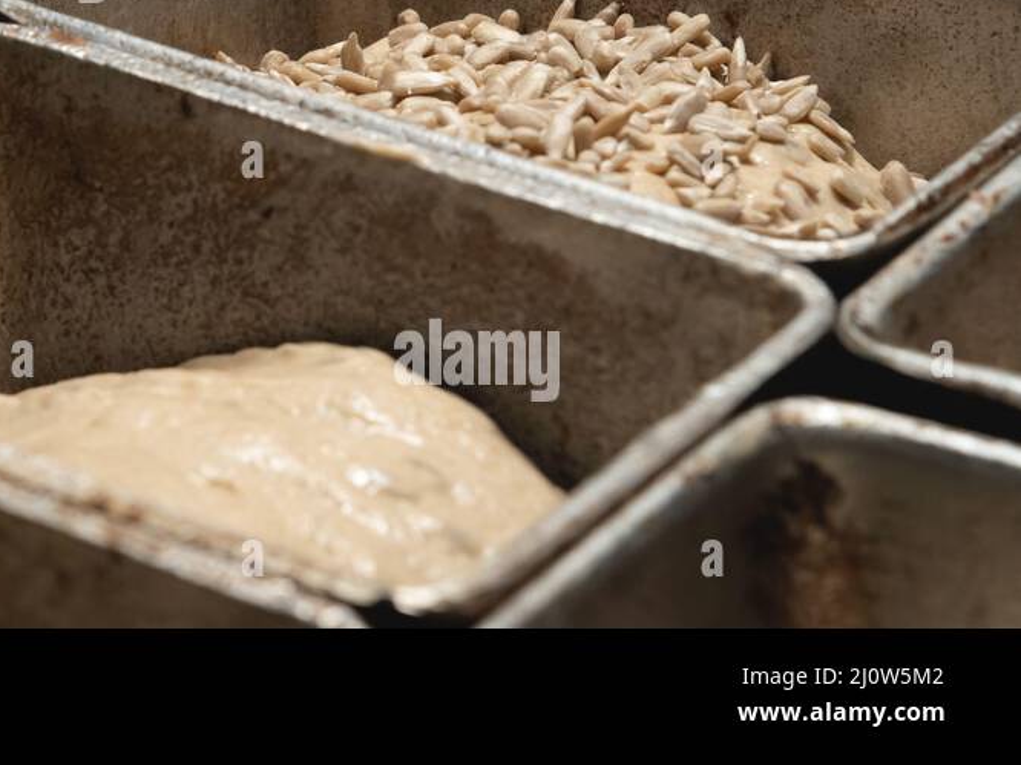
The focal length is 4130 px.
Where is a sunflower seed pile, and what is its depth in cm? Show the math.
Position in the image: (620, 108)
Endpoints: (218, 54), (919, 180)
Size in the image = sqrt((919 - 218)^2 + (180 - 54)^2) = 712 px
Physical size ≈ 11.8 cm
Distance = focal length * physical size / size in the image = 4130 * 11.8 / 712 = 68.4 cm
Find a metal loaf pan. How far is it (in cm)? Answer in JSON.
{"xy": [158, 264], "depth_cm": 66.2}
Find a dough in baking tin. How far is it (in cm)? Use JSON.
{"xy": [292, 457], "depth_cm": 60.1}
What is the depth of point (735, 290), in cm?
60.4
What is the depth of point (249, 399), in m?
0.619
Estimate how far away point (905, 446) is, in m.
0.565
